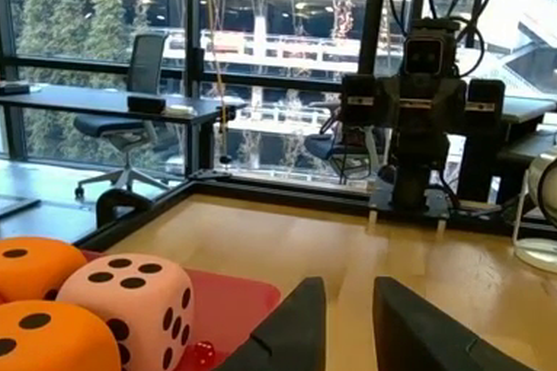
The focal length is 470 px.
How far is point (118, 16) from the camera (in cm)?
341.5
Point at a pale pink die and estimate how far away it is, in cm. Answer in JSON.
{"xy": [131, 288], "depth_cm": 30.4}
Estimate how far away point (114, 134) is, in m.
3.132
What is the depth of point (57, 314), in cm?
27.5
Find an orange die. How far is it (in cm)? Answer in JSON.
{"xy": [22, 266], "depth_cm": 32.3}
